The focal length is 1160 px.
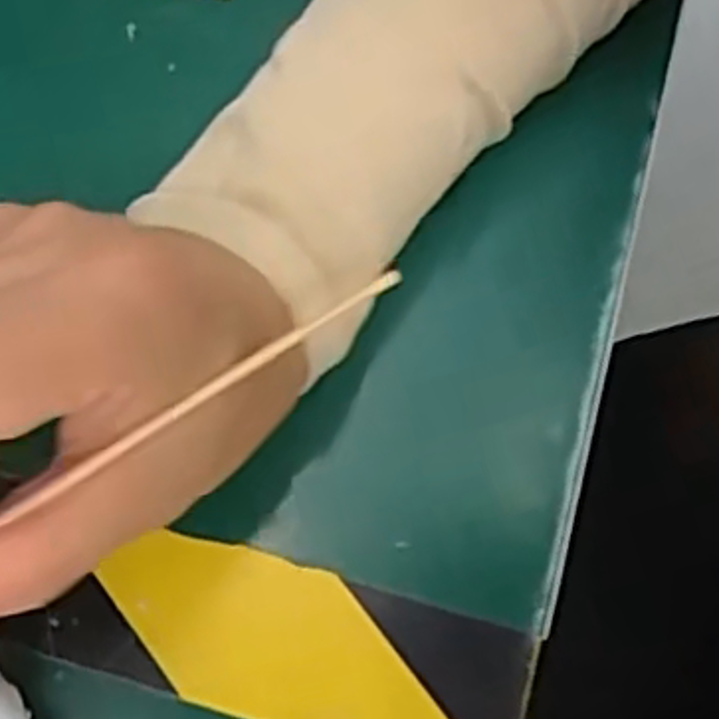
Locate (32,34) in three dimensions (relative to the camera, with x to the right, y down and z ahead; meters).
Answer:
(-0.092, -0.091, 0.324)

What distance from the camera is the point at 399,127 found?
10.54 inches

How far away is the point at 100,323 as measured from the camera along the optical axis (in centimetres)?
18.8

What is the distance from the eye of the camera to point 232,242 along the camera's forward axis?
245 mm

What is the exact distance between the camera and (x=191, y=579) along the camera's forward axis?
26.8cm

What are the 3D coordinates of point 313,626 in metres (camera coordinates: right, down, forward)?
(-0.011, 0.063, 0.271)

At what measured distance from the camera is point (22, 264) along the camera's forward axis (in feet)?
0.634

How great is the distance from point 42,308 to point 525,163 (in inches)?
6.63

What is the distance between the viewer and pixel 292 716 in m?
0.265

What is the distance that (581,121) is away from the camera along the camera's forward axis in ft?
1.066

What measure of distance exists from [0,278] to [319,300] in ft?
0.248

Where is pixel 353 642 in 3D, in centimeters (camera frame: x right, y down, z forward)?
(-0.2, 6.7, 27.1)

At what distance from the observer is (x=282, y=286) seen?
0.796 ft

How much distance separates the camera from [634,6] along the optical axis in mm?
324
